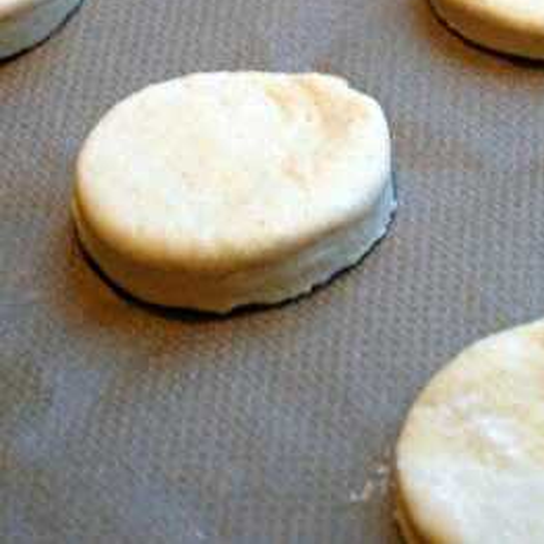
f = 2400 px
### Depth reading at the round scone @ (234, 189), in cm?
Its depth is about 48.1 centimetres.

### Depth of the surface at (139, 19) from the viewer, in cm?
Looks like 53.4 centimetres.

### At what distance from the camera does the surface at (112, 67) appear, in cm?
Around 52.4 centimetres.

